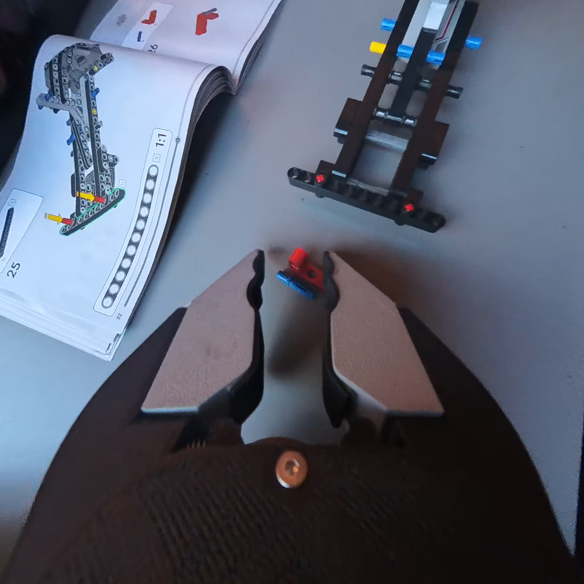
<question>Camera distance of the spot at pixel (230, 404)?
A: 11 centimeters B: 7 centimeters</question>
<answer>B: 7 centimeters</answer>
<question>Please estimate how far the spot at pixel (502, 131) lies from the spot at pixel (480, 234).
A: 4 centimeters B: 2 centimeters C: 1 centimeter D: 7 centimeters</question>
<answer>D: 7 centimeters</answer>
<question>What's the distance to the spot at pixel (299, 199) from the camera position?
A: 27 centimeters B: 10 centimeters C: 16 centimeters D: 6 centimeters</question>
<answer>C: 16 centimeters</answer>
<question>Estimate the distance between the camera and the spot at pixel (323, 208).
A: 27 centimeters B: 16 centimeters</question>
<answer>B: 16 centimeters</answer>
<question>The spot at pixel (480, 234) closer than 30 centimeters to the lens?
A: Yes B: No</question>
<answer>A: Yes</answer>
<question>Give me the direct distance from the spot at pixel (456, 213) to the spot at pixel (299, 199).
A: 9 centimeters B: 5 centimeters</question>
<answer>A: 9 centimeters</answer>
